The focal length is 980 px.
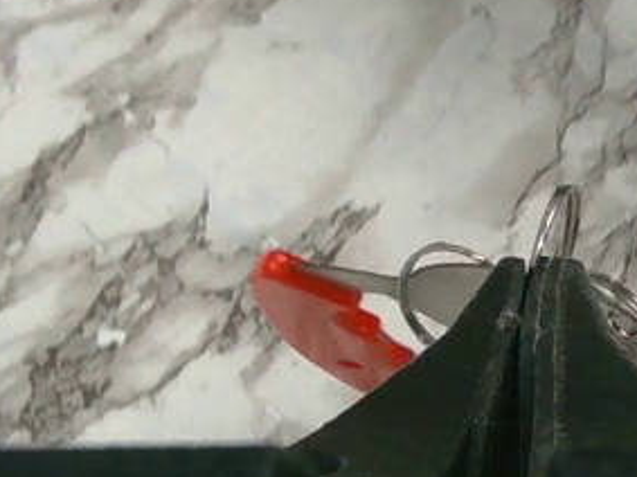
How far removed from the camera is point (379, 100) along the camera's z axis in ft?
1.210

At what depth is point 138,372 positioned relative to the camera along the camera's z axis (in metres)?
0.320

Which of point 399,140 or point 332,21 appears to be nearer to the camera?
point 399,140

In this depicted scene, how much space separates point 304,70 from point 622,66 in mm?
123

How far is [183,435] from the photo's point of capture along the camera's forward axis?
308mm

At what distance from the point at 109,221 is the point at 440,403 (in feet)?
0.893

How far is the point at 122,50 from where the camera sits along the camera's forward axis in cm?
39.1

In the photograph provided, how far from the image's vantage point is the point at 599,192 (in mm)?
339

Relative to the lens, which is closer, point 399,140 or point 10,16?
point 399,140

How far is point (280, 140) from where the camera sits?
0.363m

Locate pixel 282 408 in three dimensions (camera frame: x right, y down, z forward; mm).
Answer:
(-9, 50, 309)

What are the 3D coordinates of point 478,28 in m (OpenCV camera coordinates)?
(0.063, -0.084, 0.385)

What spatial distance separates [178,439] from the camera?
307mm

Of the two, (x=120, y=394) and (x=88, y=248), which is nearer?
(x=120, y=394)

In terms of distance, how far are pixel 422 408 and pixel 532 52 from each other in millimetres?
309

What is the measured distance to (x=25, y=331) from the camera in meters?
0.331
